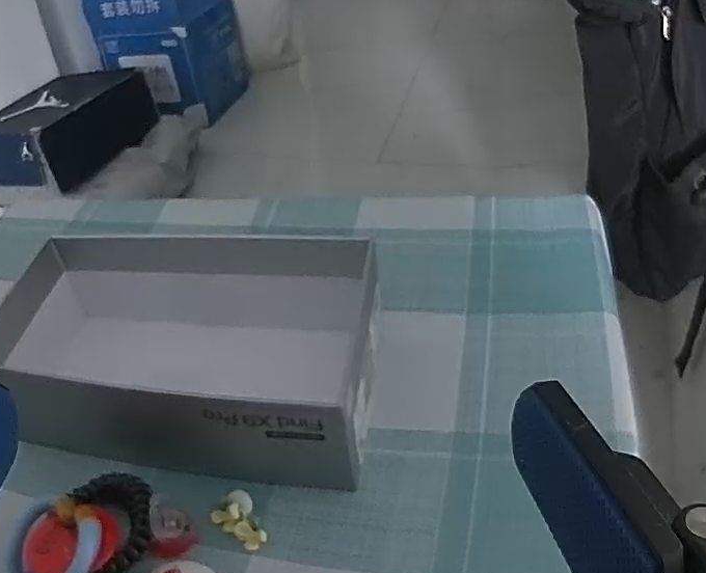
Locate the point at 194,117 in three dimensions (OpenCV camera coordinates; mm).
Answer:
(-359, -383, 1392)

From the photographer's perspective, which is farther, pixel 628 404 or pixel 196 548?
pixel 628 404

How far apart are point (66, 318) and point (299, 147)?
105.2cm

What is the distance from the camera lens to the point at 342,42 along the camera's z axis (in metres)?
1.787

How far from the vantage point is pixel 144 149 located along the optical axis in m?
1.166

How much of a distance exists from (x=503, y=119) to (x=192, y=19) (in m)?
0.732

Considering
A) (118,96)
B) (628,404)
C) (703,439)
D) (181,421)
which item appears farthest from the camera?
(118,96)

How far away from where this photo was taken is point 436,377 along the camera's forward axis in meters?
0.306

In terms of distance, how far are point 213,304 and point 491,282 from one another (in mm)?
151

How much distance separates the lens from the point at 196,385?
0.315 m

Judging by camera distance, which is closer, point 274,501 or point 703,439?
point 274,501

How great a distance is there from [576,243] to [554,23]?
1.656m

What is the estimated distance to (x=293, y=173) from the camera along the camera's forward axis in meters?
1.272

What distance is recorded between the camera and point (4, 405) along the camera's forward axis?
3.81 inches

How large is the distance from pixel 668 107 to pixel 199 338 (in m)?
0.374

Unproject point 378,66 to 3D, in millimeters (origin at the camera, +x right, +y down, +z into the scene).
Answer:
(76, -577, 1625)

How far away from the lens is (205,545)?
0.825ft

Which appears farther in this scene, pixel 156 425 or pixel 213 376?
pixel 213 376

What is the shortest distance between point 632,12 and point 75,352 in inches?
16.81

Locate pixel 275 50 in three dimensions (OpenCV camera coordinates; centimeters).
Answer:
(-20.1, -63.4, 163.1)

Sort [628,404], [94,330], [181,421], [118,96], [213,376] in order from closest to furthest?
[181,421] → [628,404] → [213,376] → [94,330] → [118,96]

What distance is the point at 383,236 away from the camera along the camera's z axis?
15.38 inches

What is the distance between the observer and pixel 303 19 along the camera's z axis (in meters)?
1.989
